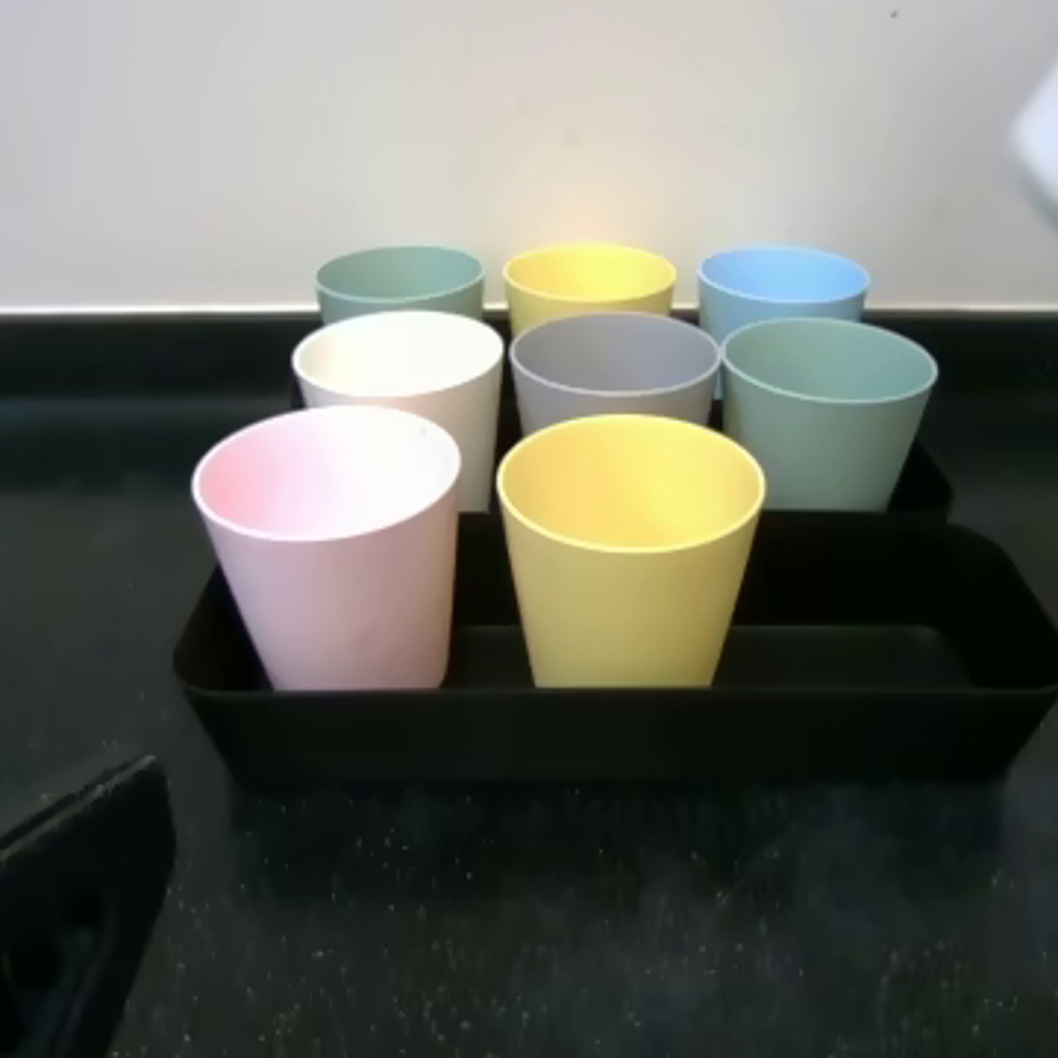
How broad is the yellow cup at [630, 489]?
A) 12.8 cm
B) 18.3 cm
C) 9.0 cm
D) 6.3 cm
D
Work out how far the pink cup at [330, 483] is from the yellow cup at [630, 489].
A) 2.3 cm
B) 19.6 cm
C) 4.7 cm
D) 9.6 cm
D
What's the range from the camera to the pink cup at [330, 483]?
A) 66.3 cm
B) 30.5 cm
B
